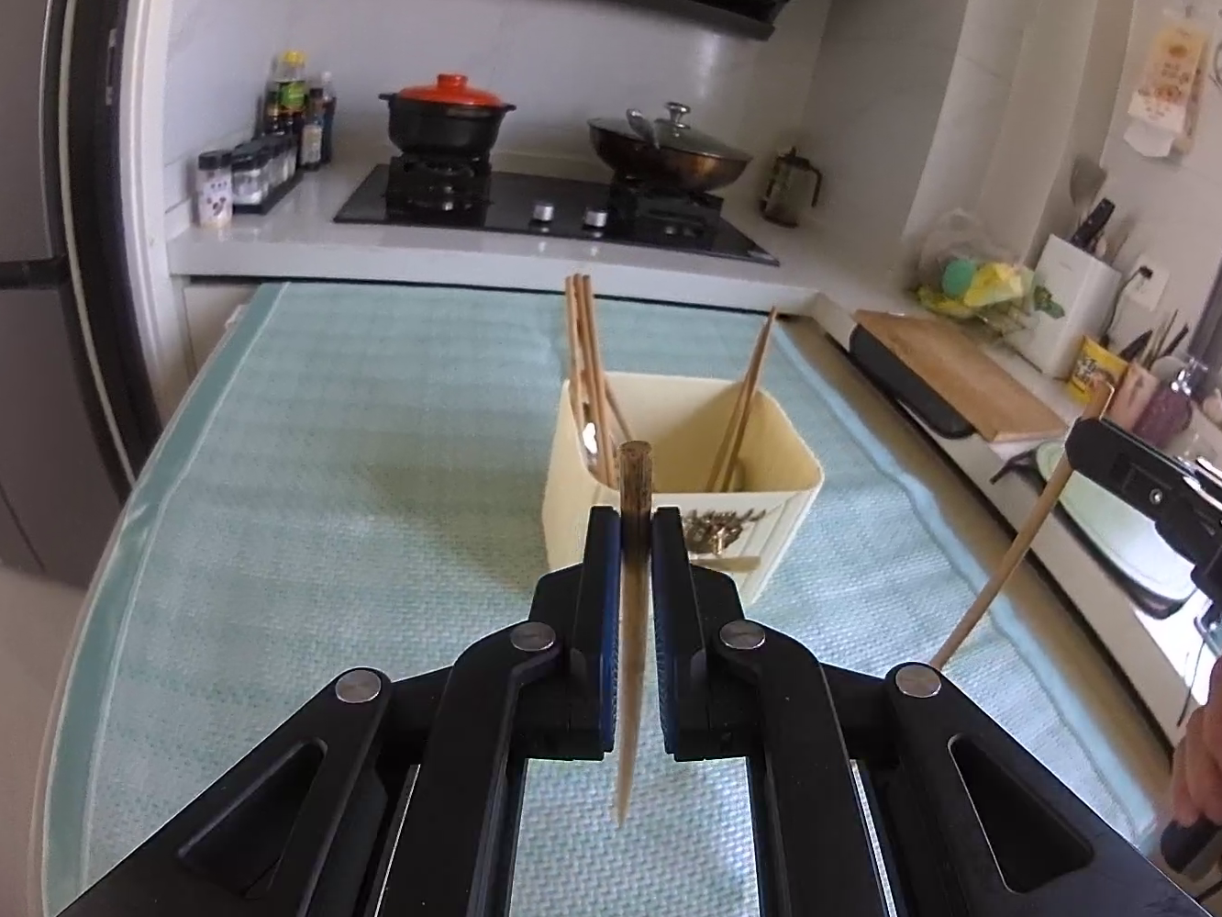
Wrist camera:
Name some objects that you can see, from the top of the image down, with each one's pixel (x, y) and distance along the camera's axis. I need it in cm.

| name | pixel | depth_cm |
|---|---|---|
| black pot with red lid | [451, 118] | 84.3 |
| spice jar | [249, 167] | 69.0 |
| black gas stove | [404, 190] | 87.8 |
| spice jar | [214, 193] | 62.8 |
| white knife block | [1085, 288] | 77.6 |
| yellow container | [1094, 363] | 78.9 |
| wooden cutting board | [953, 365] | 71.1 |
| yellow container | [750, 529] | 34.3 |

